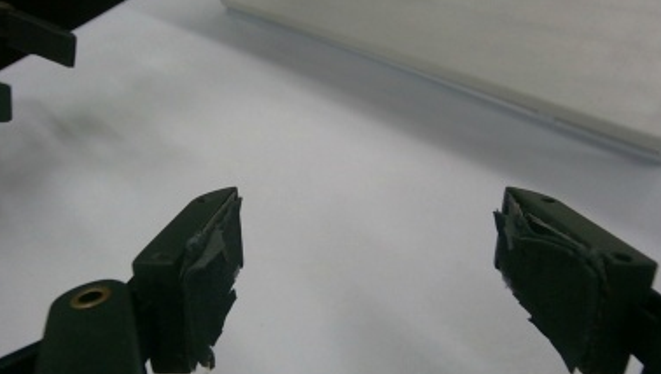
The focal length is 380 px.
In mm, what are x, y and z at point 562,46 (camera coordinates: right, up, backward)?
(144, 88, -233)

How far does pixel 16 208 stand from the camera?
278 mm

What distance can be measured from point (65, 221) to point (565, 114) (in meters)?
0.321

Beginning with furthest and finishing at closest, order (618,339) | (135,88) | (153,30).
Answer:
(153,30)
(135,88)
(618,339)

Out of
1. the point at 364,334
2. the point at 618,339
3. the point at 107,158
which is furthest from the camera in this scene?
the point at 107,158

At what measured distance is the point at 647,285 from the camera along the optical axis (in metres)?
0.065

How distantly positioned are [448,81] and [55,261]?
0.278 m

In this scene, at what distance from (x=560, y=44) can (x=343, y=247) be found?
0.610ft

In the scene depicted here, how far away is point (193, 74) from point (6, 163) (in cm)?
16.8

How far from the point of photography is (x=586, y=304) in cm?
6.9

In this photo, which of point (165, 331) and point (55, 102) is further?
point (55, 102)

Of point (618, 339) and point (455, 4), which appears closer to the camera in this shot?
point (618, 339)

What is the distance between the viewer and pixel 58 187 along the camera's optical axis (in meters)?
0.284

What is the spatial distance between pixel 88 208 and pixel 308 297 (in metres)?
0.177

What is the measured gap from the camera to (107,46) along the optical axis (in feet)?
1.337

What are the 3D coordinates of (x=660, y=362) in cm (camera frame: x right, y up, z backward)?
(5.4, -2.9, -6.1)

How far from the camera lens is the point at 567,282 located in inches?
2.88

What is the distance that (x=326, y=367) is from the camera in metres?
0.170

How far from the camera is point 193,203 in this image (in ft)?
0.298

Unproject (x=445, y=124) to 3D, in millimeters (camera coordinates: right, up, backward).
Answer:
(72, 39, -239)

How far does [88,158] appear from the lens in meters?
0.299

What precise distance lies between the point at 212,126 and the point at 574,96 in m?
0.239

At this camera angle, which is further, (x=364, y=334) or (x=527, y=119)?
(x=527, y=119)
